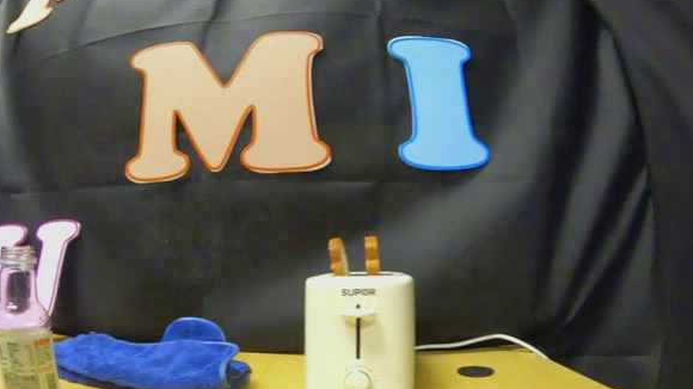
Depth estimate for the white toaster at (359, 339), please. Answer in inches.
approx. 15 inches

Depth estimate for the bottle at (29, 357), please. Answer in inches.
approx. 9 inches

Depth estimate for the spot at (581, 164), please. Answer in inches.
approx. 25 inches

Depth estimate for the spot at (253, 261), please. Answer in inches.
approx. 25 inches

